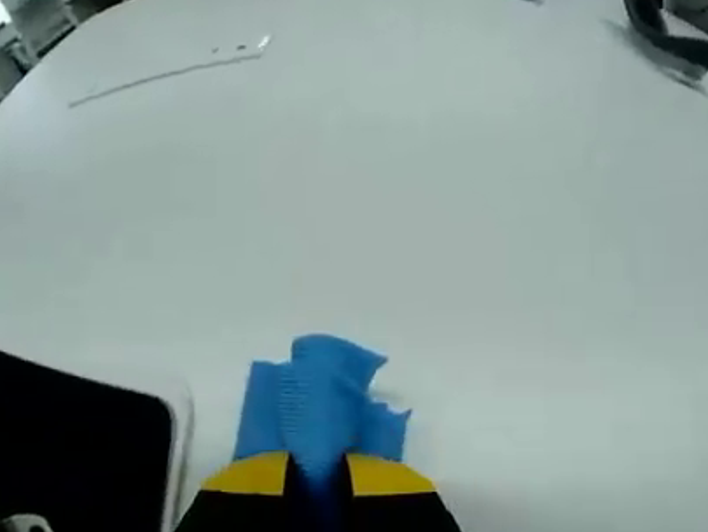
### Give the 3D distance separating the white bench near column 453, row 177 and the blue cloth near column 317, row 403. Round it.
0.17 m

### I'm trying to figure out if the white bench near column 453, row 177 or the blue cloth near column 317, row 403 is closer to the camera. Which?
the blue cloth

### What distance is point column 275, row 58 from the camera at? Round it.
0.33 m

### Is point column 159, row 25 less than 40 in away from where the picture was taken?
yes

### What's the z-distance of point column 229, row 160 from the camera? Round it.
0.25 m

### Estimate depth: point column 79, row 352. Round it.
0.18 m

